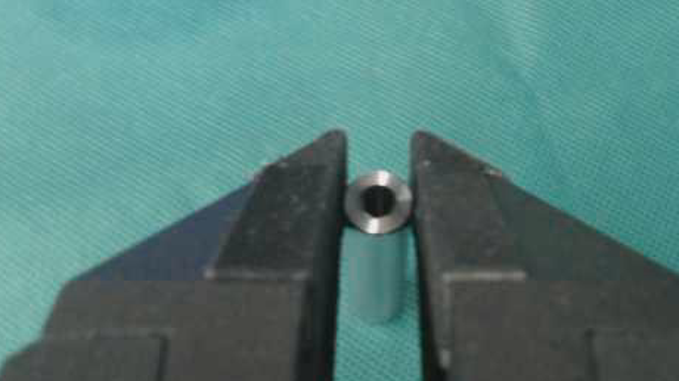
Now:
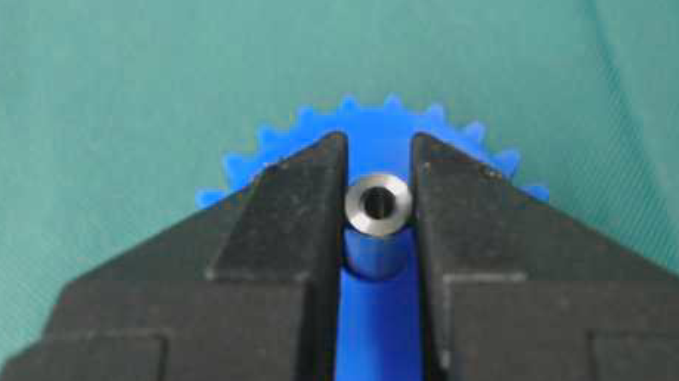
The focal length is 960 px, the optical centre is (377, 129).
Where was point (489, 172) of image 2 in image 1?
on the gripper
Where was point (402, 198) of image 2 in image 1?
moved
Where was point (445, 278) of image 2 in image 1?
on the gripper
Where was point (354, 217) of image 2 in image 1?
moved
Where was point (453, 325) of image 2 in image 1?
on the gripper
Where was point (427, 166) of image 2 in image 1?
on the gripper
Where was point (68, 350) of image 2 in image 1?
on the gripper
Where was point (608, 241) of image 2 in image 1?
on the gripper
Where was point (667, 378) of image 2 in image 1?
on the gripper
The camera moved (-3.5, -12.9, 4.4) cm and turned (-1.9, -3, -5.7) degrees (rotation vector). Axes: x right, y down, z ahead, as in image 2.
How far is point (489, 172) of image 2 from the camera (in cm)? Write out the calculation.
Match in image 1: it moves with the camera, so can't triangulate
Depth ≈ 13.2 cm
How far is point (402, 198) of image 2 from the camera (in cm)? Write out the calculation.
Match in image 1: it moved, so can't triangulate
Depth ≈ 14.7 cm
